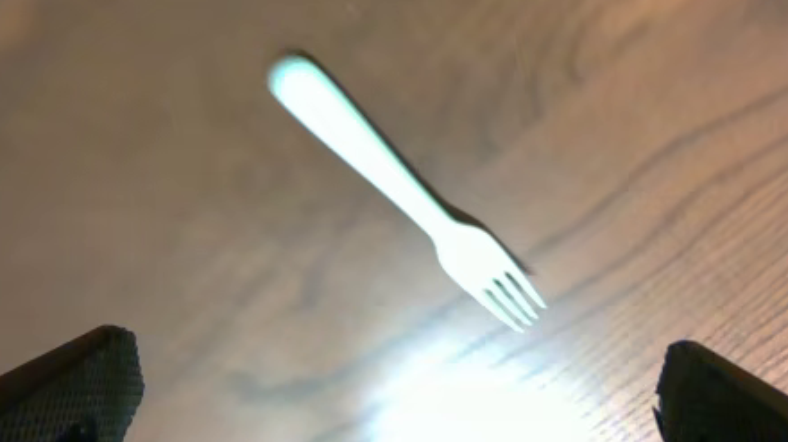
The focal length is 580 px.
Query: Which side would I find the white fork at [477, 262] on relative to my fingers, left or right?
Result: Right
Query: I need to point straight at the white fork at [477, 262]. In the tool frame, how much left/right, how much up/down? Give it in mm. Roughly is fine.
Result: Right: 38 mm; down: 83 mm
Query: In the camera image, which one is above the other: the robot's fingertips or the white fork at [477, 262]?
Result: The white fork at [477, 262]
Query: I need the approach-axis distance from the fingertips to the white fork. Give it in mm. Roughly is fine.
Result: About 160 mm
